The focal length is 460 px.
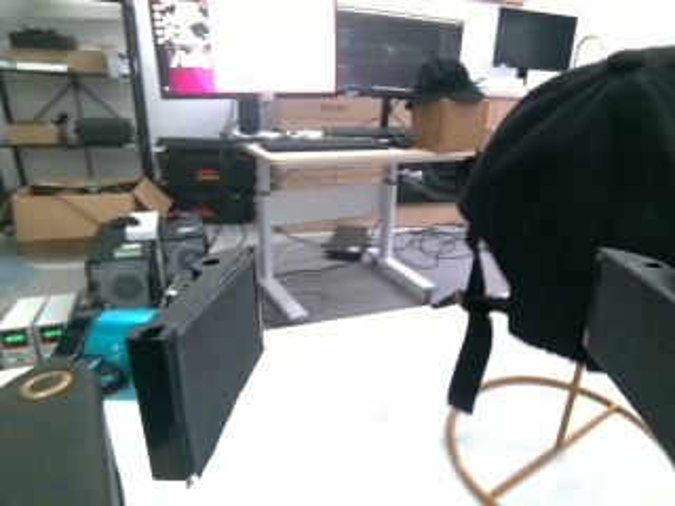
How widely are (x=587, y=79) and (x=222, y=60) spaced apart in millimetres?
1517

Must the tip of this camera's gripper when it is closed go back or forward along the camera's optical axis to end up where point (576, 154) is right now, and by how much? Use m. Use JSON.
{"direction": "forward", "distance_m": 0.082}

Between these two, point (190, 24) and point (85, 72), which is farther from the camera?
point (85, 72)

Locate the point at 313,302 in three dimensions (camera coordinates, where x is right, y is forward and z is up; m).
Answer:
(-0.095, 1.917, -0.205)

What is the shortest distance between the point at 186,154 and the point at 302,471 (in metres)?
2.59

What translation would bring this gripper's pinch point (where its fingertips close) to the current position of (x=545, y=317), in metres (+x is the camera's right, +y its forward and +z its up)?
(0.079, 0.099, -0.023)

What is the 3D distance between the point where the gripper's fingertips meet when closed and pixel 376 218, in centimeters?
265.4

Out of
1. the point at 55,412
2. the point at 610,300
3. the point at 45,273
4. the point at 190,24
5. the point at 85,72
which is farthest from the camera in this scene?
the point at 85,72

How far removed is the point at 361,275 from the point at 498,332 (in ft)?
5.65

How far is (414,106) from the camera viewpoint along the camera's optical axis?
1608 mm

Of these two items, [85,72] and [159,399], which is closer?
[159,399]

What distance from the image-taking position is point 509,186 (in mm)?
216

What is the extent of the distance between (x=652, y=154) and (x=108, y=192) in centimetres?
252.8

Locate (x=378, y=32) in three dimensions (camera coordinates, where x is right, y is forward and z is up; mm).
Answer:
(163, 1768, 858)

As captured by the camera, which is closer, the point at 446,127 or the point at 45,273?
the point at 446,127

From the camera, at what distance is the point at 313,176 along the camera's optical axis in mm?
2617

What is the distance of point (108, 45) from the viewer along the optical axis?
2673 millimetres

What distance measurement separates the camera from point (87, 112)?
2.81 metres

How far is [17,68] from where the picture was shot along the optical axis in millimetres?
2447

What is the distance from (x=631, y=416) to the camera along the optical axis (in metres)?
0.33

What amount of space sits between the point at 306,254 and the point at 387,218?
1.766ft

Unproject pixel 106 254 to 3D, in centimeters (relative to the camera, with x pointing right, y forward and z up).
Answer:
(-66.6, 139.4, -0.3)

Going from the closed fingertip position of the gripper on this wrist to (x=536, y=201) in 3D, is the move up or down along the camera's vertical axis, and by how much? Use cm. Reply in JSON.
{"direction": "up", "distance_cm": 3.2}

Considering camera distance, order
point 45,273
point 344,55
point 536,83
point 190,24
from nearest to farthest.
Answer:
1. point 190,24
2. point 344,55
3. point 45,273
4. point 536,83

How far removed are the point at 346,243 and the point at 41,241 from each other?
1413mm

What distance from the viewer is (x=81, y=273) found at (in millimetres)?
2117

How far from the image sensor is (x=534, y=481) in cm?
28.0
